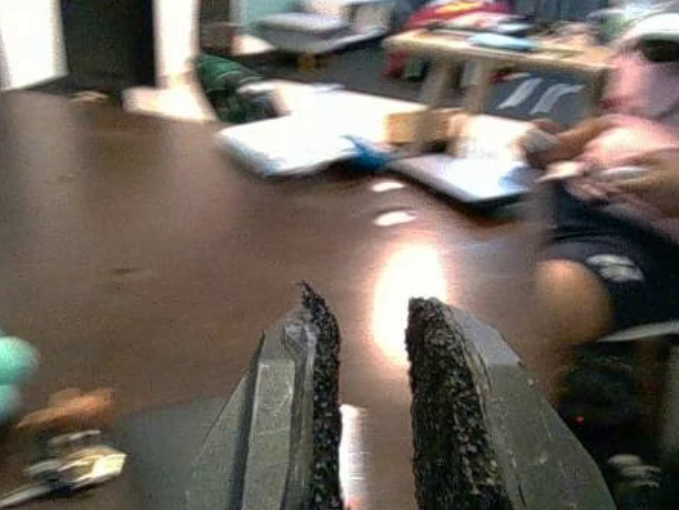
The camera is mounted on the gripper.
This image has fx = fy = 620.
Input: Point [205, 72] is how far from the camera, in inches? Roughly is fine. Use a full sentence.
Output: From where the picture was taken, point [205, 72] is about 40 in away.
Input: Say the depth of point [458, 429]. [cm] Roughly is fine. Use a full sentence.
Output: Point [458, 429] sits 8 cm from the camera.
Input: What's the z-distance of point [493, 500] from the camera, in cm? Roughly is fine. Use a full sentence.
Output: The distance between the lens and point [493, 500] is 7 cm.
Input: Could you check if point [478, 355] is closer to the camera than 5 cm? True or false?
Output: False
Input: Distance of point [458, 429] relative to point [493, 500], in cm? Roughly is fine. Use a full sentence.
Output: Measured in 3D, the distance from point [493, 500] to point [458, 429] is 1 cm.
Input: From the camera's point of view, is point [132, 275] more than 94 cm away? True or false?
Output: False
